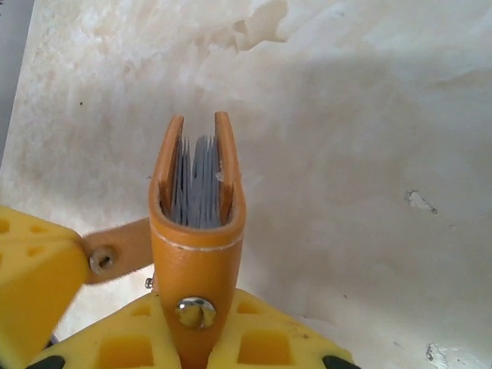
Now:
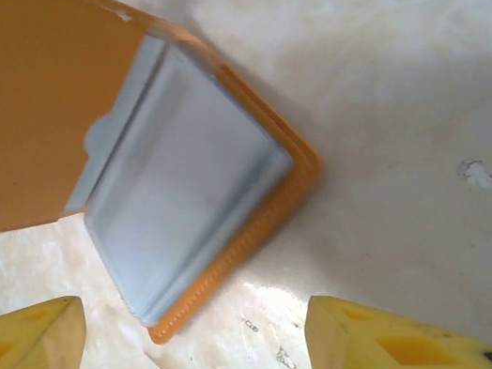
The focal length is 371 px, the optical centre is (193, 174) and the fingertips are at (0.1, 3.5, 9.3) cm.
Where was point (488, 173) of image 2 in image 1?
[422, 198]
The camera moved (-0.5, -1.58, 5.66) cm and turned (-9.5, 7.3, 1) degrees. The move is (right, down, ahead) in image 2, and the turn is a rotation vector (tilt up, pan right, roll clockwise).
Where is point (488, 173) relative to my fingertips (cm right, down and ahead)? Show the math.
In image 1: (422, 198)
Lens distortion: small
With the camera's turn undone = (422, 198) rotated by (9.5, -7.3, -1) degrees = (362, 133)
Disparity in x = 362 - 488 = -126 px
Pixels from centre = 362 - 193 = 169 px
Depth = (focal length × move right - pixels from centre × move ahead) / disparity = (371 × (-0.5) - 169 × 5.66) / (-126) = (-185.5 - 956.54) / (-126) = -1142.04 / (-126) = 9.1 cm
Right of the camera = (x - centre x) × depth / focal length = (488 - 193) × 9.1 / 371 = 7.2 cm
Down from the camera = (y - centre y) × depth / focal length = (173 - 174) × 9.1 / 371 = 0.0 cm
Offset = (right, down, depth) - fingertips = (7.2, 0.0, 9.1) - (0.1, 3.5, 9.3) = (7.1, -3.5, -0.2) cm
Is that point where the fingertips would close? no
